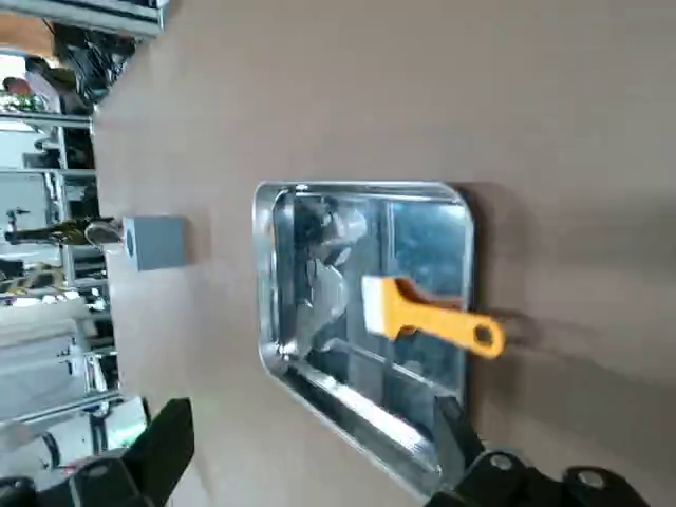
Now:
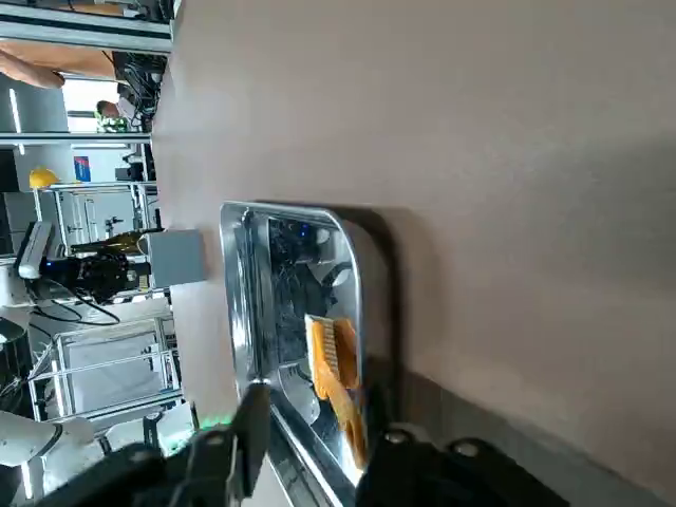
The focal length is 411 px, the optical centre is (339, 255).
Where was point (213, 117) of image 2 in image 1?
[227, 105]
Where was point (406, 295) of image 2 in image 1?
[494, 245]
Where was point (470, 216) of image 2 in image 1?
[564, 184]
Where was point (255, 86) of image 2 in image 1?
[305, 80]
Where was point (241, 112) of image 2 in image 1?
[279, 102]
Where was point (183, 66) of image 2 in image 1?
[173, 51]
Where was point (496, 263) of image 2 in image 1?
[586, 214]
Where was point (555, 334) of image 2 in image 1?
[631, 253]
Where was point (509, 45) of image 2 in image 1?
[608, 77]
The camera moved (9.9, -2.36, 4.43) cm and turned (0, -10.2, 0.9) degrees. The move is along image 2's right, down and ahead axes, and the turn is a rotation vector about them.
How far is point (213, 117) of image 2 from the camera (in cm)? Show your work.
Match in image 1: (227, 105)
Lens distortion: small
With the camera's turn undone = (227, 105) rotated by (0, 10.2, -0.9) degrees = (300, 111)
Shift in x = 300 - 213 = 87 px
Pixels from centre = 300 - 339 = -39 px
Depth = (focal length · move right - pixels from centre · move ahead) / shift = (411 · 9.9 - (-39) · 4.43) / 87 = (4068.9 - (-172.77)) / 87 = 4241.67 / 87 = 48.8 cm
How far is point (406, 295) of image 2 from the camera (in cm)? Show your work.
Match in image 1: (494, 245)
Lens distortion: small
With the camera's turn undone = (494, 245) rotated by (0, 10.2, -0.9) degrees = (584, 241)
Shift in x = 584 - 406 = 178 px
Pixels from centre = 584 - 339 = 245 px
Depth = (focal length · move right - pixels from centre · move ahead) / shift = (411 · 9.9 - 245 · 4.43) / 178 = (4068.9 - 1085.35) / 178 = 2983.55 / 178 = 16.8 cm
